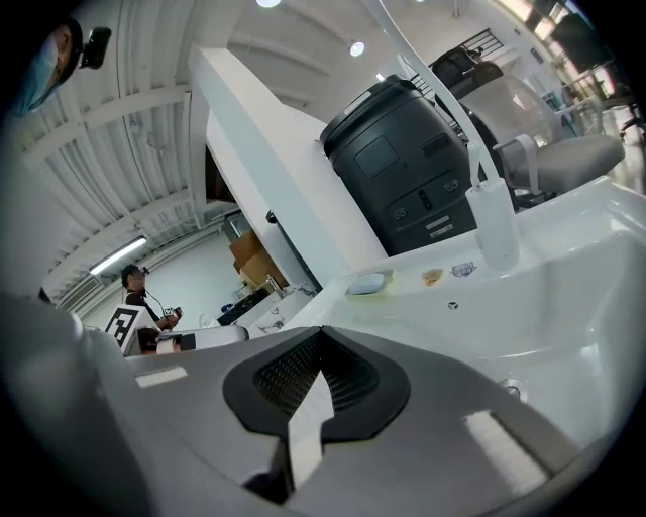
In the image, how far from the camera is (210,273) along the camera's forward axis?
9.639 feet

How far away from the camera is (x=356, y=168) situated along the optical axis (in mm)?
581

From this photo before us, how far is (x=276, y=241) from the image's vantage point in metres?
1.35

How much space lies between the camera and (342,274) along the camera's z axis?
1.554 ft

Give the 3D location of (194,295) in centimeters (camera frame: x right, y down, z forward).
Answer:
(-281.3, 88.8, 268.9)

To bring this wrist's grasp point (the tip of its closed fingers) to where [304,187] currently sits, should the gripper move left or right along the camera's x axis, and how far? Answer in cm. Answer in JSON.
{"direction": "left", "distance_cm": 5.5}

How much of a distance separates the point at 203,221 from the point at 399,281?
4.05 metres

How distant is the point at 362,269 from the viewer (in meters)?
0.41

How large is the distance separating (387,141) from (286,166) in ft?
1.27

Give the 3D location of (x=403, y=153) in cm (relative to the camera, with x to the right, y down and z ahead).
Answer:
(29.3, -37.2, 47.0)

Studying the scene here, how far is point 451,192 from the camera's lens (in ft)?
1.44

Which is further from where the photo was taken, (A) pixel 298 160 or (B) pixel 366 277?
(A) pixel 298 160

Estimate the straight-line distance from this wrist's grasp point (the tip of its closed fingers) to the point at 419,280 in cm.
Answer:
22.8

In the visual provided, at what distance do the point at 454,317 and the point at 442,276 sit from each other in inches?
2.71

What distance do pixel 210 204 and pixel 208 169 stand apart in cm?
97.7

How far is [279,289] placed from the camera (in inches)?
32.63

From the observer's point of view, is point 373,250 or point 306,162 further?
point 373,250

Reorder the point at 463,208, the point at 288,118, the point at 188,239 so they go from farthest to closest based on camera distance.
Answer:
1. the point at 188,239
2. the point at 288,118
3. the point at 463,208

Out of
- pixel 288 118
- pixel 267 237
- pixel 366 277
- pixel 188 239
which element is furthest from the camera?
pixel 188 239

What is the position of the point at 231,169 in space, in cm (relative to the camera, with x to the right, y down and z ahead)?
(-93.2, -86.4, 129.7)

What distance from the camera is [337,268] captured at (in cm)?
51.2

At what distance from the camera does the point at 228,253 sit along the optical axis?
3.20 m

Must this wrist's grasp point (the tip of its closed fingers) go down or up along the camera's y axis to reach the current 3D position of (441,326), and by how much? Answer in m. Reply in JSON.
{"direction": "down", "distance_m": 0.066}

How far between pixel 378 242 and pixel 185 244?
4.08 meters

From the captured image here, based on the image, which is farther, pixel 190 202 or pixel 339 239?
pixel 190 202

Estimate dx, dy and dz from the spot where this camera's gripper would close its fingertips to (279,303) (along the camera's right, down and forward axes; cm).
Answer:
(-18.0, 15.1, 50.3)

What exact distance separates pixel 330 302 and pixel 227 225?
2.33 m
